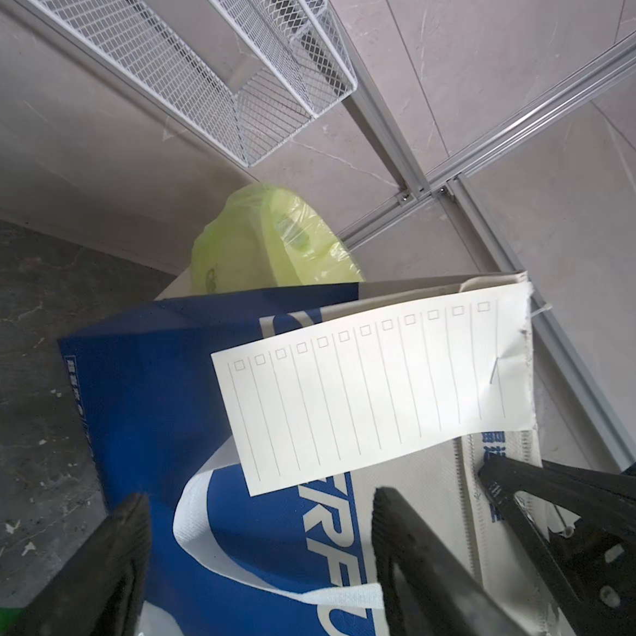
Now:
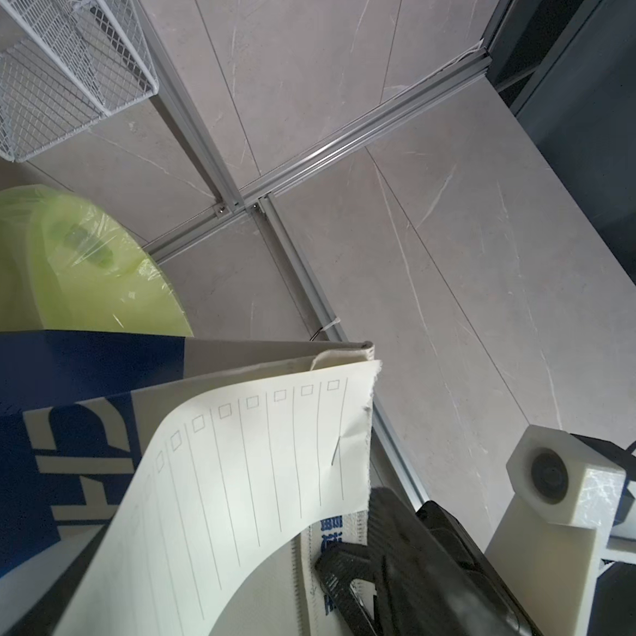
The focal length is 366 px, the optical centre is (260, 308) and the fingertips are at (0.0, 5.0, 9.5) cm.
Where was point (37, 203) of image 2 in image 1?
[265, 193]
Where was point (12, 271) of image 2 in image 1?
[253, 240]
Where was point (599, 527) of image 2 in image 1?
out of view
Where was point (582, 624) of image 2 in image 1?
out of view
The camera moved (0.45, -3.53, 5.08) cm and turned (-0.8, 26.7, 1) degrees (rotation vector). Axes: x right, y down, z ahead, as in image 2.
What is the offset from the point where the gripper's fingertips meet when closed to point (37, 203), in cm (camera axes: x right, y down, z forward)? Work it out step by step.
Same point in image 1: (265, 193)
Lens distortion: small
Corrected for the turn = (265, 193) rotated by (0.8, -26.7, -1) degrees = (79, 175)
Disparity in x = 79 - 37 = 42 px
Pixels from centre = 79 - 260 = -181 px
Depth = (focal length × move right - pixels from centre × move ahead) / disparity = (366 × 0.45 - (-181) × 5.08) / 42 = (164.7 - (-919.48)) / 42 = 1084.18 / 42 = 25.8 cm
Right of the camera ≈ -15.8 cm
Down from the camera ≈ -6.9 cm
Offset = (right, down, depth) - fingertips = (-15.8, -6.9, 25.8) - (0.0, 5.0, 9.5) = (-15.8, -11.9, 16.3) cm
Between the fingers? no
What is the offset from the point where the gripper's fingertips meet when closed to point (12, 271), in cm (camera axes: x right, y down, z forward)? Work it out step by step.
Same point in image 1: (253, 240)
Lens distortion: small
Corrected for the turn = (253, 240) rotated by (0.8, -26.7, -1) degrees = (65, 227)
Disparity in x = 65 - 12 = 53 px
Pixels from centre = 65 - 260 = -195 px
Depth = (focal length × move right - pixels from centre × move ahead) / disparity = (366 × 0.45 - (-195) × 5.08) / 53 = (164.7 - (-990.6)) / 53 = 1155.3 / 53 = 21.8 cm
Right of the camera = (x - centre x) × depth / focal length = (12 - 260) × 21.8 / 366 = -14.8 cm
Down from the camera = (y - centre y) × depth / focal length = (271 - 308) × 21.8 / 366 = -2.2 cm
Offset = (right, down, depth) - fingertips = (-14.8, -2.2, 21.8) - (0.0, 5.0, 9.5) = (-14.8, -7.2, 12.3) cm
Between the fingers? no
